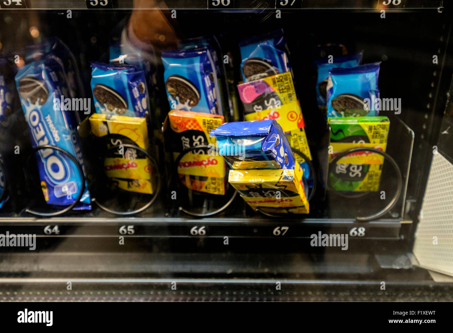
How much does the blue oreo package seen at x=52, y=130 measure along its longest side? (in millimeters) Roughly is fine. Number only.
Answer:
157
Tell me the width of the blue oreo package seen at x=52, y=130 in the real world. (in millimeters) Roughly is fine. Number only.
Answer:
48
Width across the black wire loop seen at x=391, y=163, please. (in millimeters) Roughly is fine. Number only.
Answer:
73
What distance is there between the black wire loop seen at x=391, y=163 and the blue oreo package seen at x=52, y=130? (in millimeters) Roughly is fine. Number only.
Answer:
341
